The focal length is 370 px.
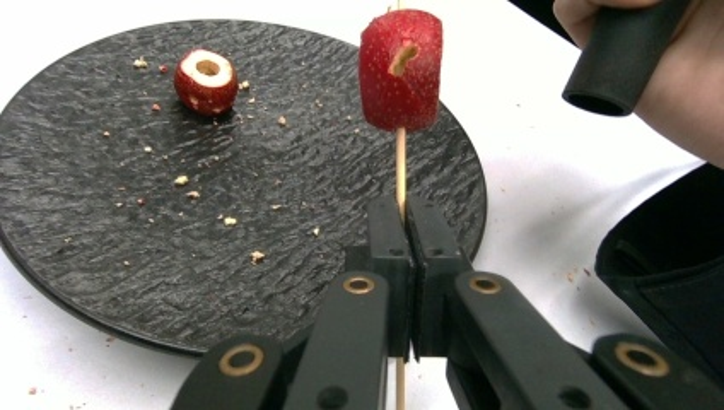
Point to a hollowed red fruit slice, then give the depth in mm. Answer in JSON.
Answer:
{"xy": [402, 69], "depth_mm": 90}

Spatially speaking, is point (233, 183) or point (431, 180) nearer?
point (233, 183)

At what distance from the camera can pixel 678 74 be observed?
0.123 meters

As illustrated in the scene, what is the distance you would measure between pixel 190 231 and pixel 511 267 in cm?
14.9

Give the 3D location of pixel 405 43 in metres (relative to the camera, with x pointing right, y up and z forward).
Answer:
(0.010, 0.039, 0.089)

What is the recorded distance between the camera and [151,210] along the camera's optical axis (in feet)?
0.467

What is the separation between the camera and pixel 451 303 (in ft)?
0.241

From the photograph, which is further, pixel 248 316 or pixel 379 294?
pixel 248 316

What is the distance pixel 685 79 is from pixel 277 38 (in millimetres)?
205

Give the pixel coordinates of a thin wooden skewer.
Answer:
(398,168)

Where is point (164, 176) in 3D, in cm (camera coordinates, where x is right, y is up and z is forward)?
(-8.3, 1.2, 15.6)

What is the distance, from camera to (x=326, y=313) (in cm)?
6.4

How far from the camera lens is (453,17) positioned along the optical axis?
0.380 m

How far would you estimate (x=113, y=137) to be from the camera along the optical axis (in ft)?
0.518

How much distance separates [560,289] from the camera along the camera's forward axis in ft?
0.602

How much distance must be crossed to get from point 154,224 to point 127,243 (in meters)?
0.013

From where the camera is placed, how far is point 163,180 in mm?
154

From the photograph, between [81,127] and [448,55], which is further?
[448,55]

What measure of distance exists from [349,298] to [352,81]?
0.616 feet
